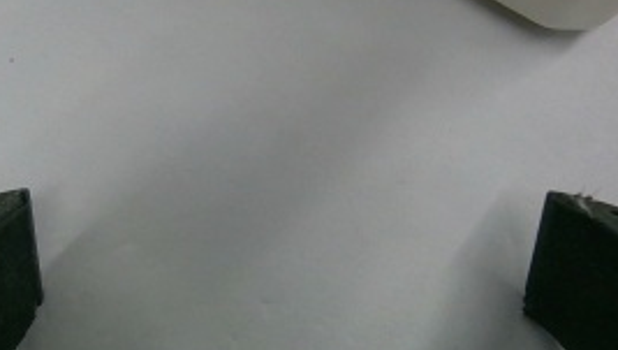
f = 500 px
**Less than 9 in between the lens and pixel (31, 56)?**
yes

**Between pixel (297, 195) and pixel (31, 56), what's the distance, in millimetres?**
73 mm

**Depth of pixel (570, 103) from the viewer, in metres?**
0.127 m

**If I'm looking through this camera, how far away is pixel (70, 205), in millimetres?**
100 mm

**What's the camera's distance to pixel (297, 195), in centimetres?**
10.8 cm

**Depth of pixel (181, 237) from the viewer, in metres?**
0.100 m

